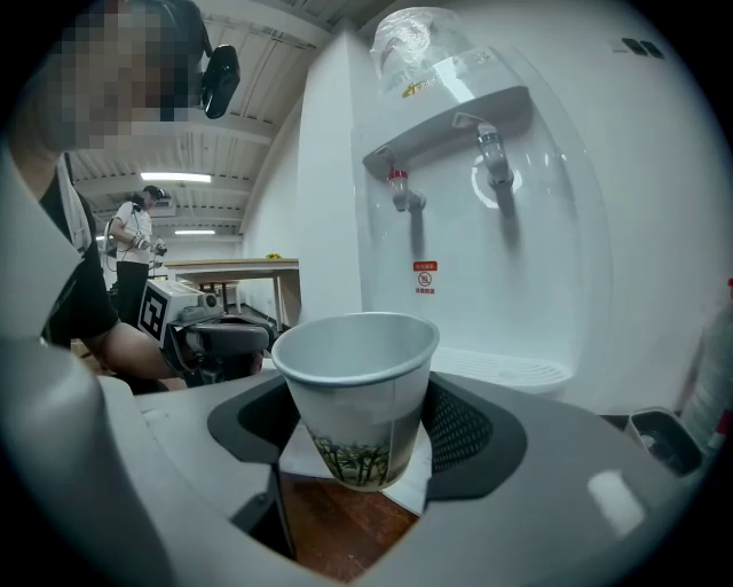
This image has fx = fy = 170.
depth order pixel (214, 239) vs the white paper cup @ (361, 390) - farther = pixel (214, 239)
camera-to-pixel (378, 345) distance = 10 centimeters
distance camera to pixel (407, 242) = 25 centimeters
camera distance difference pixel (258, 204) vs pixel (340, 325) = 252 centimeters
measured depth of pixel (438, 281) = 22 centimeters
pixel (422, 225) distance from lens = 23 centimeters
